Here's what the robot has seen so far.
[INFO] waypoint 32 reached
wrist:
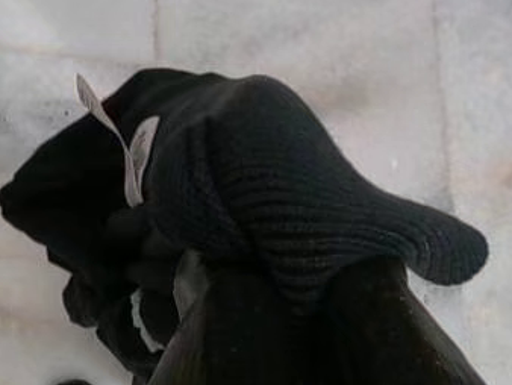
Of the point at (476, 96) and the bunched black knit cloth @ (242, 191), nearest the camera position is the bunched black knit cloth @ (242, 191).
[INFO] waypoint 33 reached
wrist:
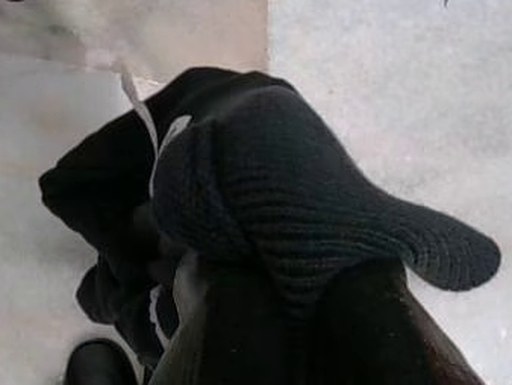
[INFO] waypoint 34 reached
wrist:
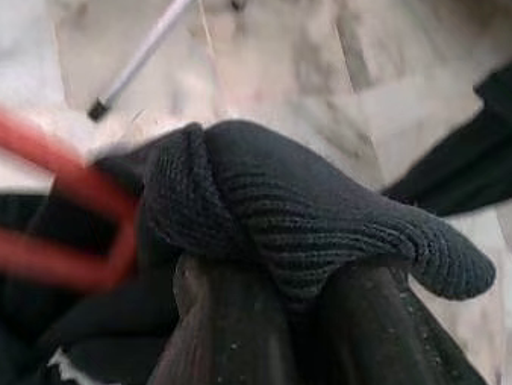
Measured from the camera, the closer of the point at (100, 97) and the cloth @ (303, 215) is the cloth @ (303, 215).
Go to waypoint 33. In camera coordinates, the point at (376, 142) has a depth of 0.704m.
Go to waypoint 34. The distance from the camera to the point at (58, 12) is 1.044m.
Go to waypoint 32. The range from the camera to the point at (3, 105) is 0.629m.
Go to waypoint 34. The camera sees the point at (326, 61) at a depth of 1.352m.
